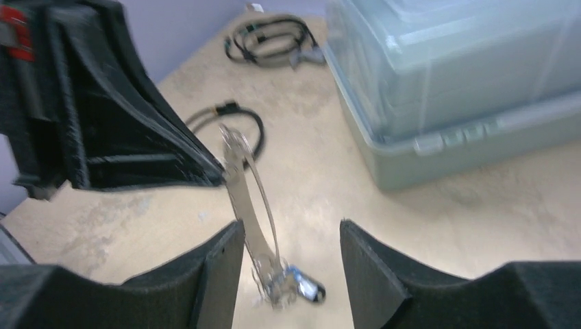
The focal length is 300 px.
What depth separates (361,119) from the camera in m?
0.32

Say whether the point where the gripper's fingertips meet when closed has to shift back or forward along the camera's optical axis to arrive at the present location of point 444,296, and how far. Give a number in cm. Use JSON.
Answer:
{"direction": "back", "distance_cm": 10.1}

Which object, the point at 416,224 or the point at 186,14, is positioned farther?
the point at 186,14

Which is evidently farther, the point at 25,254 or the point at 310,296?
the point at 25,254

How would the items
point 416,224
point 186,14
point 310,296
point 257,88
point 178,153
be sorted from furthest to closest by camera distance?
point 186,14 → point 257,88 → point 416,224 → point 310,296 → point 178,153

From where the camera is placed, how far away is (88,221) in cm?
46.1

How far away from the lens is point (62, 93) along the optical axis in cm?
13.9

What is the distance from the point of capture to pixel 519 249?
1.029 feet

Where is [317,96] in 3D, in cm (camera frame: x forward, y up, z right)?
(52.6, 12.7, 3.8)

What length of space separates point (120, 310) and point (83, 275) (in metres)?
0.46

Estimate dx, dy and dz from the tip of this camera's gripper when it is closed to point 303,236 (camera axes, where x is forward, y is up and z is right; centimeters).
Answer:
(22.5, -5.9, 1.1)

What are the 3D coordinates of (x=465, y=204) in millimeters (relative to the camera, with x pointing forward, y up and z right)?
(355, -43, 204)

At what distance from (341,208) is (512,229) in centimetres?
19.2

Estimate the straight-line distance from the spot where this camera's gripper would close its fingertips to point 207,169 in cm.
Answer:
7.7

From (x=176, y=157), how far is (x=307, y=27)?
565 mm

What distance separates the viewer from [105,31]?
0.15 metres

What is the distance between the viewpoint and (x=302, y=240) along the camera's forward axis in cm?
37.1

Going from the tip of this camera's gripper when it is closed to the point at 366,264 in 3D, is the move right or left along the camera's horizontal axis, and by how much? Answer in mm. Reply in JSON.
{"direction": "right", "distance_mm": 25}

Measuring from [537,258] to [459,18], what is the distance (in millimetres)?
256

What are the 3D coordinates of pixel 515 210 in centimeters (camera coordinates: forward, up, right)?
(33.9, -4.9, 25.3)

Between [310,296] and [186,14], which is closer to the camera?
[310,296]

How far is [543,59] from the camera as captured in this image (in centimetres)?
24.8

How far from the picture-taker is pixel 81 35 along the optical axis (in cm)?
13.0

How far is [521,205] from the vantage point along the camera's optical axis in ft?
1.12

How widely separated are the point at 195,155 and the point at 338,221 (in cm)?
23.5

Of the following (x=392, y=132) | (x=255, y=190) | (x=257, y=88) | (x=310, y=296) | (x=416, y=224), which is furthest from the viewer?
(x=257, y=88)

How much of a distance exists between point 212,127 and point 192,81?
170mm
